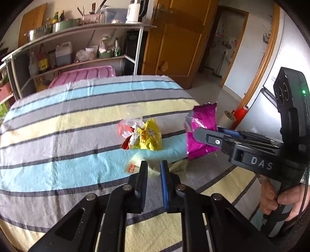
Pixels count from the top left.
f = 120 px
i need the depth for pixel (x=119, y=132)
18.7 cm
Depth estimate for the yellow snack bag at pixel (x=148, y=138), please.
16.0 cm
How far does the striped tablecloth at pixel (x=58, y=136) lie from the point of view of this shot?
15.5 cm
Give the depth of the magenta foil packet at pixel (x=206, y=118) relative to the camera.
14.6 cm
the depth at pixel (x=131, y=50)?
94.1 cm
